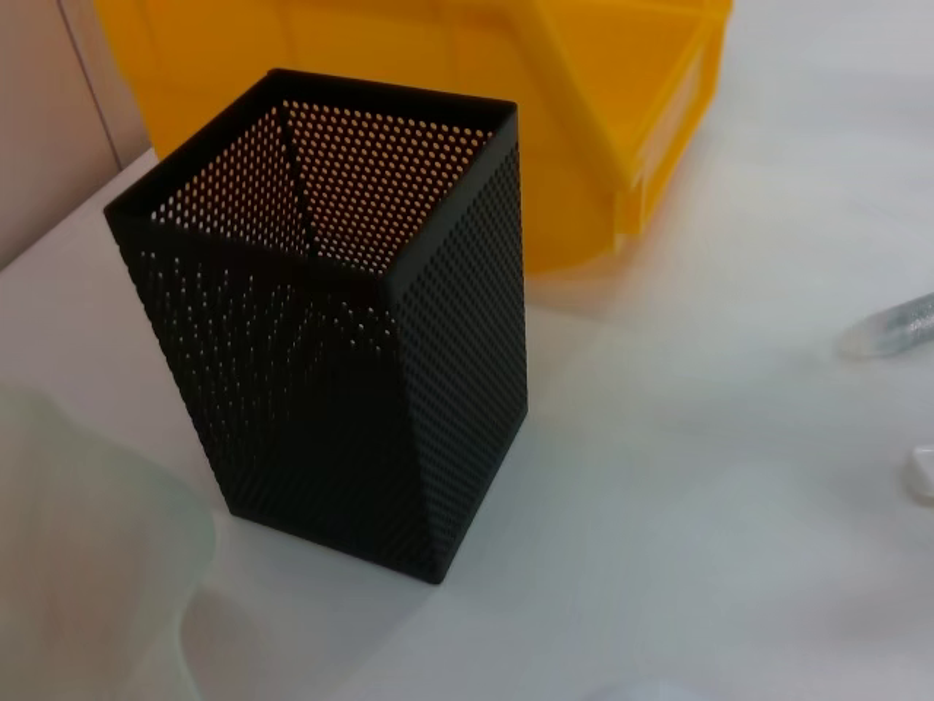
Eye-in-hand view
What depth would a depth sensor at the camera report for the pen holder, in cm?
19.7 centimeters
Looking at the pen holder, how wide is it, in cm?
10.1 centimeters
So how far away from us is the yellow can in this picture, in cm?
26.5 centimeters
